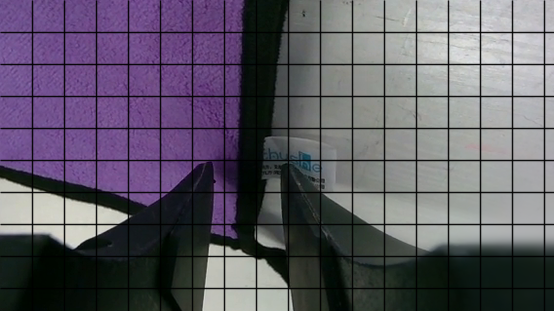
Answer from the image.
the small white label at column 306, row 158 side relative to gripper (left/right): right
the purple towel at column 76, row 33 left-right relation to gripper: left
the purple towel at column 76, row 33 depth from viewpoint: 0.142 m
